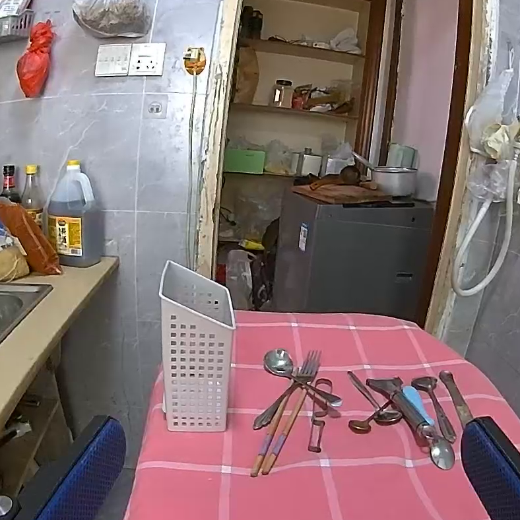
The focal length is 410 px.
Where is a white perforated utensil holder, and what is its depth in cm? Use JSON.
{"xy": [195, 375], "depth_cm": 41.3}
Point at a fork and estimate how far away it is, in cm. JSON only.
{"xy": [309, 369], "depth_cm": 59.3}
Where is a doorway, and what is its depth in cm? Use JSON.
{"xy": [375, 128], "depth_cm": 208.3}
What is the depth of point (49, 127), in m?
0.81
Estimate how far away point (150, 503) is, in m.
0.33
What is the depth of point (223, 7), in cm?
78.9
